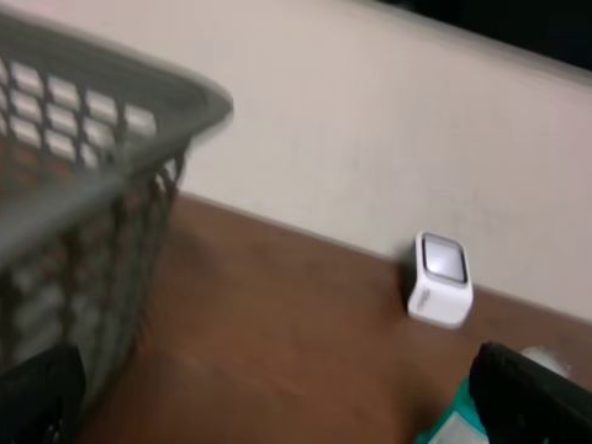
Estimate depth: pixel (x=121, y=175). Tell me briefly. Approximately 166 mm.
Which one's nearer, pixel (x=390, y=159) or pixel (x=127, y=365)? Tell me briefly. The nearer one is pixel (x=127, y=365).
I want the one farther from the camera, pixel (x=403, y=221) or pixel (x=180, y=86). Tell me briefly. Pixel (x=403, y=221) is farther.
Compare the depth of pixel (x=538, y=188) and pixel (x=233, y=396). Which is farther? Tell me briefly. Pixel (x=538, y=188) sits farther back.
